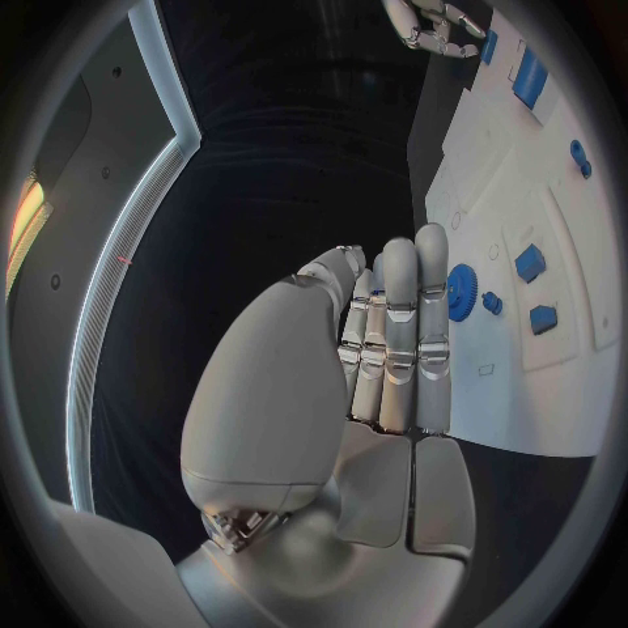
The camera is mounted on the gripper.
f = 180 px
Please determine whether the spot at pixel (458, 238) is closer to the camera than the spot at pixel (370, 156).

yes

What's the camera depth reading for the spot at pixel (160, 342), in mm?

670 mm

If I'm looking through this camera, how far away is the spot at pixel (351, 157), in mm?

828 mm

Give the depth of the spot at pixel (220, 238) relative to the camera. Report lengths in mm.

784 mm

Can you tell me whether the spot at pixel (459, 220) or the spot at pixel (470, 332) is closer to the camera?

the spot at pixel (470, 332)

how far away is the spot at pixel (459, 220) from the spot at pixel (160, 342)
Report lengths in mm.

1121 mm

